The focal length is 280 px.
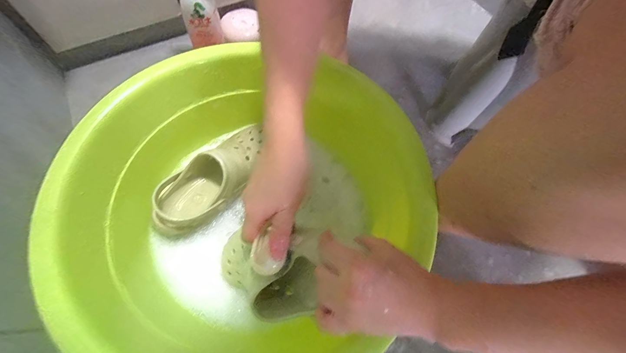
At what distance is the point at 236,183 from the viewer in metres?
0.459

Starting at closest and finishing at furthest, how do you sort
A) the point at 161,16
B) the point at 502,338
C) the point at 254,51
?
the point at 502,338 < the point at 254,51 < the point at 161,16

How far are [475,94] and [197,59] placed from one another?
482 mm

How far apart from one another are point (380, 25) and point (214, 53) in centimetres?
52.4

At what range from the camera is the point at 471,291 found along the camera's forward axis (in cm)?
23.6

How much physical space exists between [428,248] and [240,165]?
0.303m

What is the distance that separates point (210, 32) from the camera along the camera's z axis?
23.61 inches

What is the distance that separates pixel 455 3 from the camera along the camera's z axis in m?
0.794

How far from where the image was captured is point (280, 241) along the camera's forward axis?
0.980ft

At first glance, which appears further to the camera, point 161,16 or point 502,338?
point 161,16

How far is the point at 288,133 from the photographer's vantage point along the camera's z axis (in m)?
0.292

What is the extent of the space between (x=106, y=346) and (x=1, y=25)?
57.4 cm

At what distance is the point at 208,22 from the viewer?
1.896 feet

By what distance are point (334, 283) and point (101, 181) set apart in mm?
337

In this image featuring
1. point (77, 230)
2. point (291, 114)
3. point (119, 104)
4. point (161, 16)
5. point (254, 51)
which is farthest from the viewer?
point (161, 16)

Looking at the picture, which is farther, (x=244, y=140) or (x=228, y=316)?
(x=244, y=140)

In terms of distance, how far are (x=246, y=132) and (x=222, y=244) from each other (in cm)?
21.4

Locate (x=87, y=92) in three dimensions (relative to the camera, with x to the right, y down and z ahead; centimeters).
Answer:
(-50.2, -18.6, 62.1)

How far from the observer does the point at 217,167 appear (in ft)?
1.673

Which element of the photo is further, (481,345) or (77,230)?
(77,230)

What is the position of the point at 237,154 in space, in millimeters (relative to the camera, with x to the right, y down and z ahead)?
(-126, -37, 463)

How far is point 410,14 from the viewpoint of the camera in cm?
79.2

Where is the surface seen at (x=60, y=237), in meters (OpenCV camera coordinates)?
(-0.283, 0.069, 0.313)
